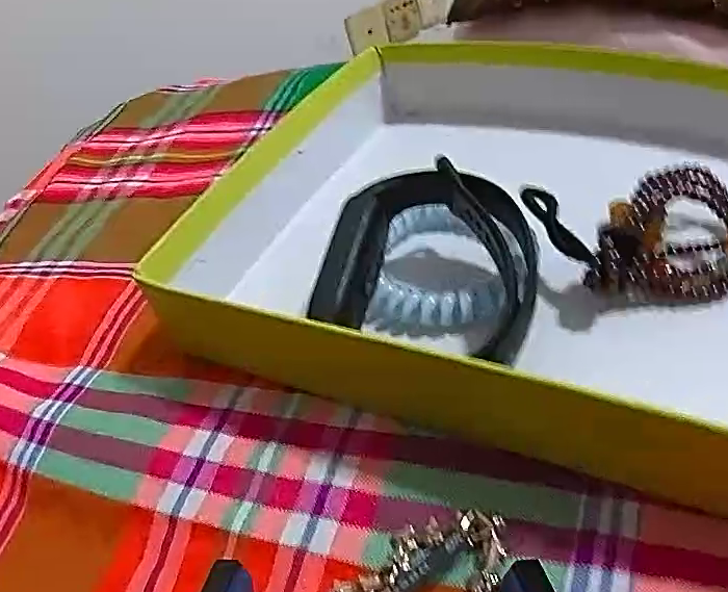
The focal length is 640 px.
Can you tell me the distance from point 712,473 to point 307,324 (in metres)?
0.09

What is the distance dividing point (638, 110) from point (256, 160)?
136 millimetres

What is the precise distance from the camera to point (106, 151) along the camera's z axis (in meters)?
0.33

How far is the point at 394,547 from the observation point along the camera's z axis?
0.13m

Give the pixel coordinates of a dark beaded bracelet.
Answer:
(677, 245)

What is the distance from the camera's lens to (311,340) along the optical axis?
5.60 inches

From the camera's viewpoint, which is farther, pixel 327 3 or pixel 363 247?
pixel 327 3

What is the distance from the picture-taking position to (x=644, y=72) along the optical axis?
0.674ft

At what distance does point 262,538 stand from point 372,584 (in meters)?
0.03

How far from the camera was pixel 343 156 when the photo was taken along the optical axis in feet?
0.81

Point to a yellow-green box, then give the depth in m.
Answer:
(585, 436), 0.116 m

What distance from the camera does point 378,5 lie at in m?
1.07

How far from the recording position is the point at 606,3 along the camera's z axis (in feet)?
1.11

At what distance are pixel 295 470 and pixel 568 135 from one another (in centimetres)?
16.1

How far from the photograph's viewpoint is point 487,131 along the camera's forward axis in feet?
0.80

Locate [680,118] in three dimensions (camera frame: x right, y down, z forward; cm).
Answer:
(11.2, -6.9, 20.5)

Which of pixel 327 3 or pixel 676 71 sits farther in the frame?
pixel 327 3

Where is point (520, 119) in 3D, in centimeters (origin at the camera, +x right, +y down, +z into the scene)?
(6.0, -7.1, 24.0)

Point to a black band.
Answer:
(345, 250)

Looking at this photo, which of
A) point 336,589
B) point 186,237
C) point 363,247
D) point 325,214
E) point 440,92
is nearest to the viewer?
point 336,589
